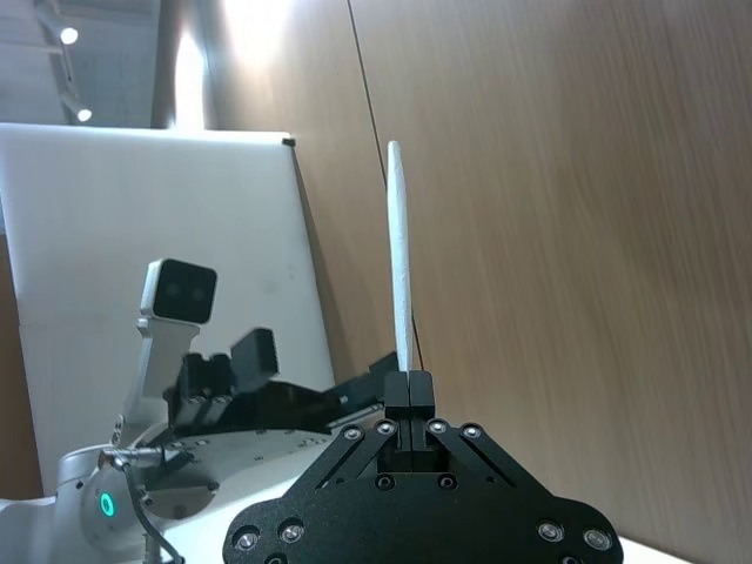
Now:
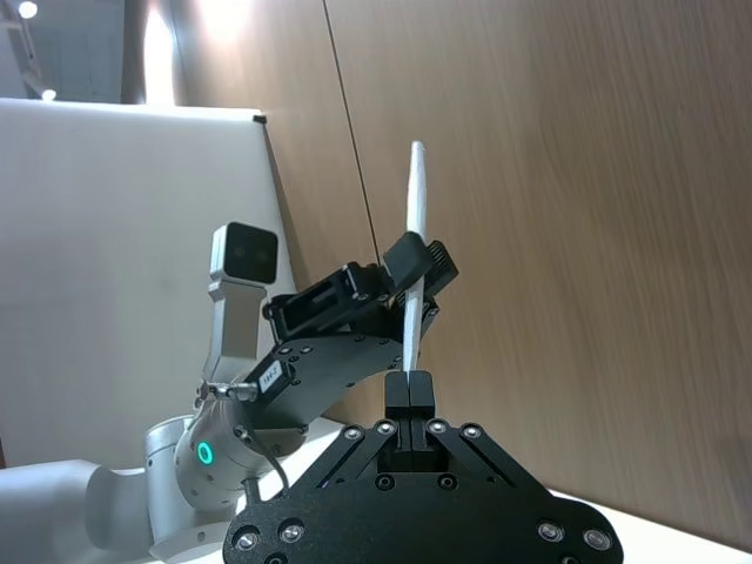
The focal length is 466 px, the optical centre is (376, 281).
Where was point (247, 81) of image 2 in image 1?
[276, 104]
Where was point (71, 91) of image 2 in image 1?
[104, 111]
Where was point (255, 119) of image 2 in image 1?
[284, 142]
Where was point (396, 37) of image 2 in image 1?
[426, 66]
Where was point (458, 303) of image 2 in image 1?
[486, 328]
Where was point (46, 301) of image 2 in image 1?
[81, 317]
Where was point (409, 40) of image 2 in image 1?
[439, 69]
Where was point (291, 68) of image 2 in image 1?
[321, 93]
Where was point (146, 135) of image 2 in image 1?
[179, 157]
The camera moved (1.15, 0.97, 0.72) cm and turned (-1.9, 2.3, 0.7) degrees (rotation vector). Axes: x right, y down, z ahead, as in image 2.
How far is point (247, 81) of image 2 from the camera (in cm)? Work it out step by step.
Same point in image 1: (276, 104)
Lens distortion: small
With the camera's turn undone = (276, 104) rotated by (1.9, -2.3, -0.7) degrees = (252, 86)
Parallax in x = 252 − 247 = 5 px, too small to triangulate
Depth by eye ≈ 102.3 cm
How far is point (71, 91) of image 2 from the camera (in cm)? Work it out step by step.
Same point in image 1: (104, 111)
Lens distortion: small
With the camera's turn undone = (104, 111) rotated by (1.9, -2.3, -0.7) degrees = (72, 92)
Parallax in x = 72 − 71 = 1 px, too small to triangulate
Depth by eye ≈ 289.5 cm
